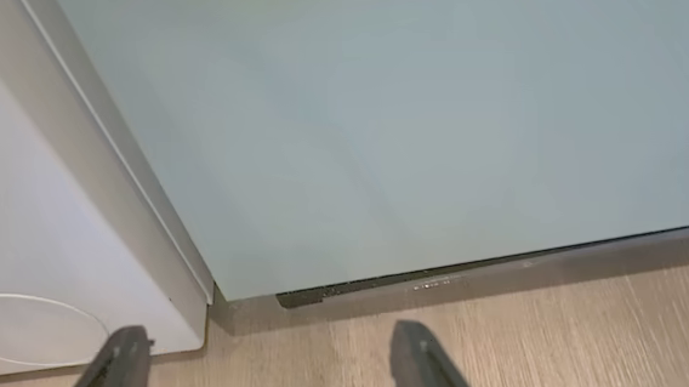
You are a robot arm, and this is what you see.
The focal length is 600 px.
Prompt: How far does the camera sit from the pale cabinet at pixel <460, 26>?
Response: approximately 24 cm

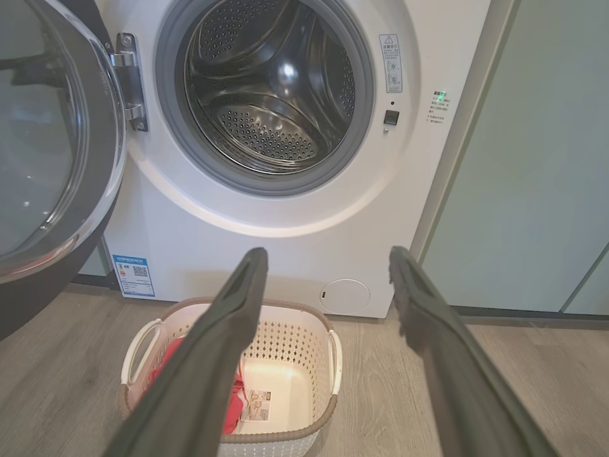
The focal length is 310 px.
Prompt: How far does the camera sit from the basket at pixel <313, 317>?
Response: approximately 57 cm

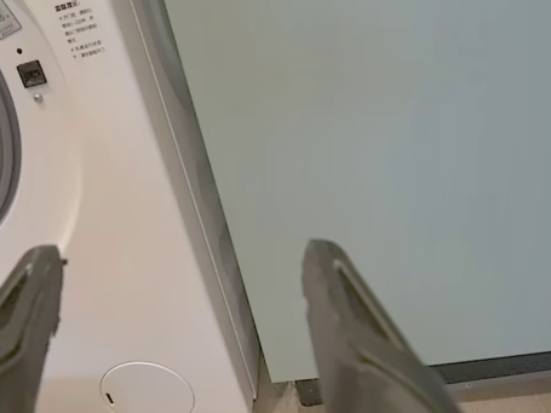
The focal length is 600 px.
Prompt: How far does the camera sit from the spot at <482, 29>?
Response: approximately 49 cm

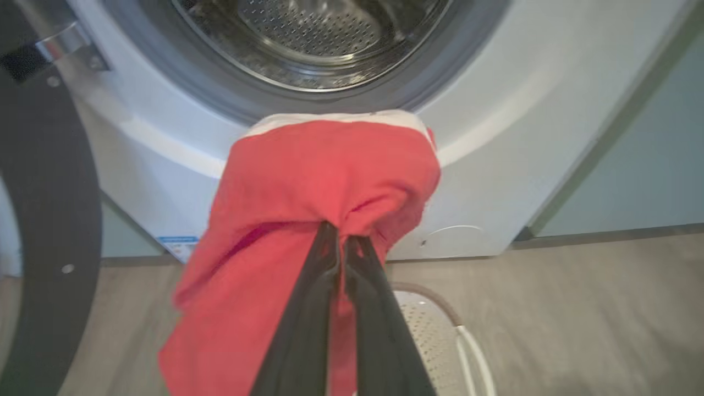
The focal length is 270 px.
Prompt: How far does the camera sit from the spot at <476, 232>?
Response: approximately 44 cm

